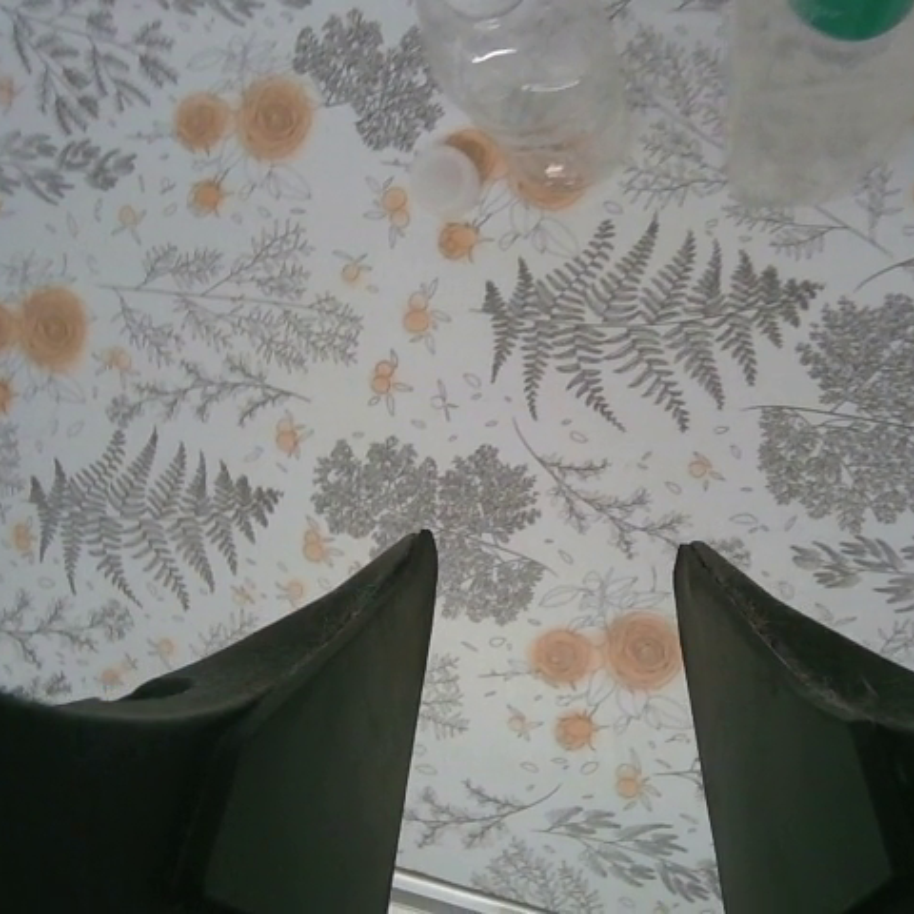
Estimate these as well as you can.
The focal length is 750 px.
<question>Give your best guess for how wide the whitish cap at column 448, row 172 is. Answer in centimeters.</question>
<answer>3.3 centimeters</answer>
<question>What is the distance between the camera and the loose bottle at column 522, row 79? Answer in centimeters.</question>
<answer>24.4 centimeters</answer>
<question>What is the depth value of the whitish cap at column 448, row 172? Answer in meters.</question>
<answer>0.361 meters</answer>
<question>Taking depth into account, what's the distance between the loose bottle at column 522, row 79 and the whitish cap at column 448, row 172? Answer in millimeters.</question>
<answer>125 millimeters</answer>
